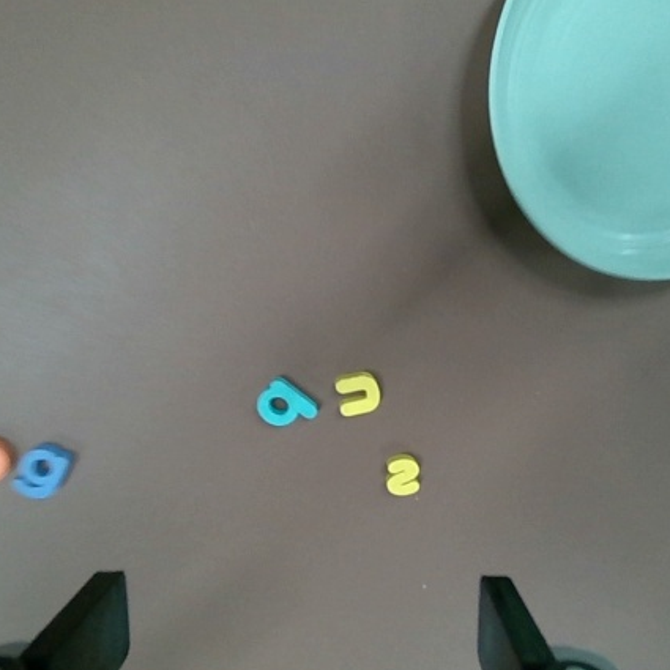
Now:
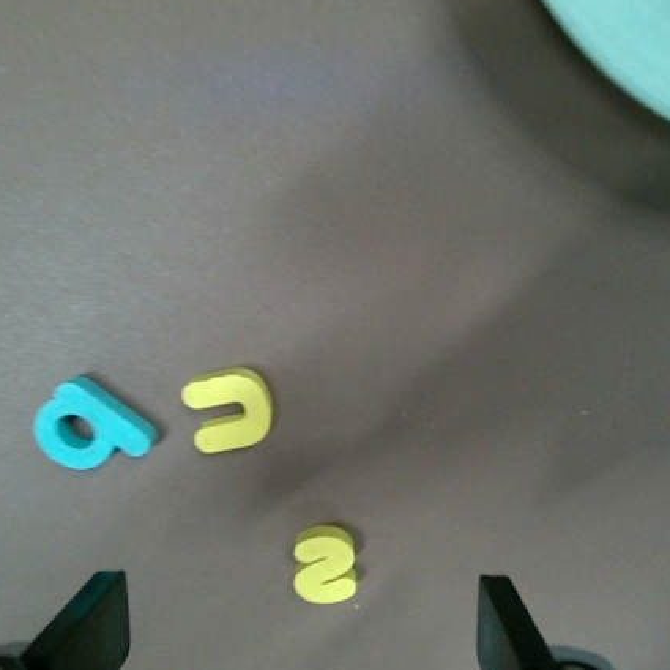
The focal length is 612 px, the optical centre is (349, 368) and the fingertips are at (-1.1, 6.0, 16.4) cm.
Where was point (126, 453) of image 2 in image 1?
[304, 417]
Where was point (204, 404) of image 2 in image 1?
[346, 391]
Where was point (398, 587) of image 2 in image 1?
[440, 487]
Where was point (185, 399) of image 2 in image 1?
[337, 388]
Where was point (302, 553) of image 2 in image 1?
[391, 468]
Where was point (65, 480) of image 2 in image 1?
[271, 432]
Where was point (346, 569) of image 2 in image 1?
[414, 477]
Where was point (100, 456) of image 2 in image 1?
[290, 418]
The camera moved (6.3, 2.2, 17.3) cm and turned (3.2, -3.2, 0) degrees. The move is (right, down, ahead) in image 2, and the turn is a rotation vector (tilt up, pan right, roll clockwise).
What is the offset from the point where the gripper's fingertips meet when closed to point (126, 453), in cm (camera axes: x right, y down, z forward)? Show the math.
Match in image 1: (304, 417)
Lens distortion: small
Without the rotation = (304, 417) rotated by (-3.2, 3.2, 0) degrees = (338, 451)
Parallax in x = 338 - 126 = 212 px
Pixels from centre = 338 - 349 = -11 px
Depth = (focal length × move right - pixels from centre × move ahead) / parallax = (612 × 6.3 - (-11) × 17.3) / 212 = (3855.6 - (-190.3)) / 212 = 4045.9 / 212 = 19.1 cm
Right of the camera = (x - centre x) × depth / focal length = (126 - 349) × 19.1 / 612 = -7.0 cm
Down from the camera = (y - centre y) × depth / focal length = (453 - 368) × 19.1 / 612 = 2.7 cm
From the fingertips = (right, down, depth) - fingertips = (-7.0, 2.7, 19.1) - (-1.1, 6.0, 16.4) = (-5.9, -3.3, 2.7) cm
Between the fingers? no
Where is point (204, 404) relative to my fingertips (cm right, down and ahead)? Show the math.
Match in image 1: (346, 391)
Lens distortion: small
Without the rotation = (346, 391) rotated by (-3.2, 3.2, 0) degrees = (380, 425)
Parallax in x = 380 - 204 = 176 px
Pixels from centre = 380 - 349 = 31 px
Depth = (focal length × move right - pixels from centre × move ahead) / parallax = (612 × 6.3 - 31 × 17.3) / 176 = (3855.6 - 536.3) / 176 = 3319.3 / 176 = 18.9 cm
Right of the camera = (x - centre x) × depth / focal length = (204 - 349) × 18.9 / 612 = -4.5 cm
Down from the camera = (y - centre y) × depth / focal length = (404 - 368) × 18.9 / 612 = 1.1 cm
From the fingertips = (right, down, depth) - fingertips = (-4.5, 1.1, 18.9) - (-1.1, 6.0, 16.4) = (-3.4, -4.9, 2.5) cm
Between the fingers? no
